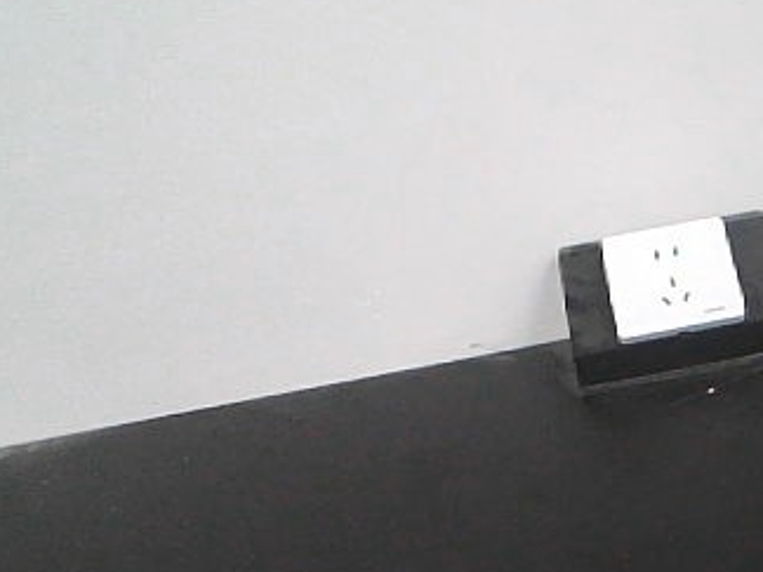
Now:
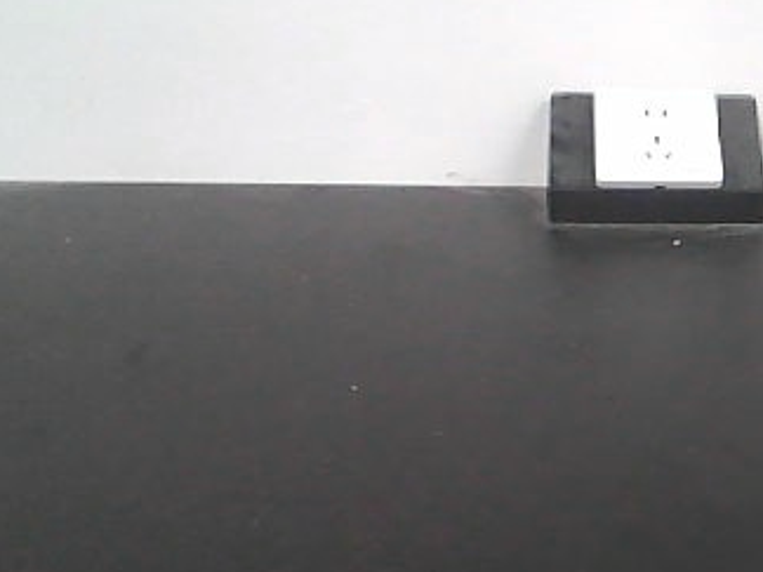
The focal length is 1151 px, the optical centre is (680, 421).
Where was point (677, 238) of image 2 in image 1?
[711, 385]
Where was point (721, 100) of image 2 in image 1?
[729, 223]
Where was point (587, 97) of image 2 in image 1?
[595, 248]
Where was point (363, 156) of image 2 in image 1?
[384, 345]
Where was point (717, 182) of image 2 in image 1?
[740, 316]
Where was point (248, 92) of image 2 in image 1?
[260, 309]
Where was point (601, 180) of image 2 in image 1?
[623, 336]
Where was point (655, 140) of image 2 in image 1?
[671, 282]
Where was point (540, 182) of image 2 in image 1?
[563, 337]
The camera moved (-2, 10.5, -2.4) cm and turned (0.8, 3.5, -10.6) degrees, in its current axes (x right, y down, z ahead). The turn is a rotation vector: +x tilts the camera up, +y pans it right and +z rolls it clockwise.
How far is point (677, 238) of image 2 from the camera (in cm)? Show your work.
Match in image 1: (711, 385)
Lens distortion: small
Corrected for the turn = (711, 385) rotated by (-0.8, -3.5, 10.6) degrees = (646, 401)
Shift in y = 401 - 238 = 163 px
Pixels from centre = 401 - 421 = -20 px
Depth = (focal length · move down - pixels from centre · move ahead) / shift = (1151 · 10.5 - (-20) · (-2.4)) / 163 = (12085.5 - 48) / 163 = 12037.5 / 163 = 73.8 cm
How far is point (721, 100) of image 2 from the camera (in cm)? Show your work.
Match in image 1: (729, 223)
Lens distortion: small
Corrected for the turn = (729, 223) rotated by (-0.8, -3.5, 10.6) degrees = (693, 246)
Shift in y = 246 - 100 = 146 px
Pixels from centre = 246 - 421 = -175 px
Depth = (focal length · move down - pixels from centre · move ahead) / shift = (1151 · 10.5 - (-175) · (-2.4)) / 146 = (12085.5 - 420) / 146 = 11665.5 / 146 = 79.9 cm
